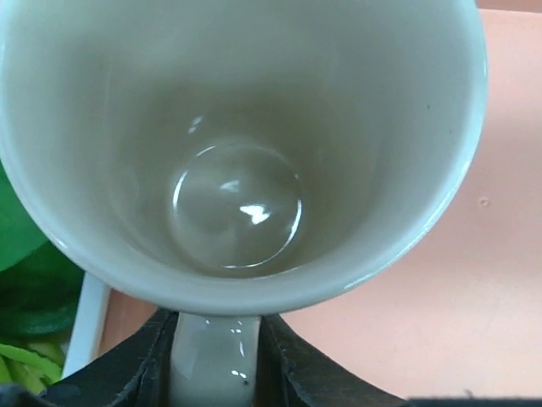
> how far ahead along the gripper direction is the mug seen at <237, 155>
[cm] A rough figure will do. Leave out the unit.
6
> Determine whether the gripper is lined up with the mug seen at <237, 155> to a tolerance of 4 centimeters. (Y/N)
Y.
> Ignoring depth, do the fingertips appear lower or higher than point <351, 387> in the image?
Higher.
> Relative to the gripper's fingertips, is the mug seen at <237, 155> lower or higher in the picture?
Higher.
